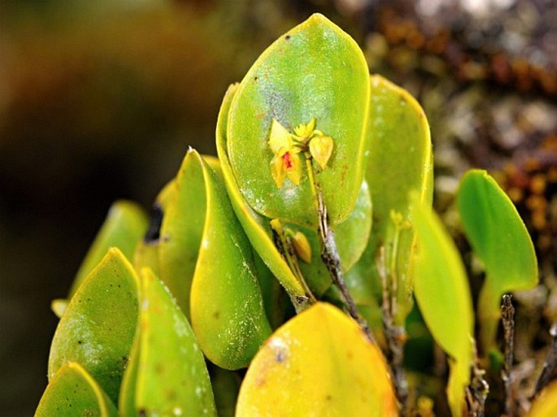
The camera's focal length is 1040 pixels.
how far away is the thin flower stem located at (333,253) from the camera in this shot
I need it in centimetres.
~9.9 cm
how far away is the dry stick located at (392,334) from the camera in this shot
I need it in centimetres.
~10.7 cm
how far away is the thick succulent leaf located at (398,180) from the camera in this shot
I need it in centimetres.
~10.8 cm
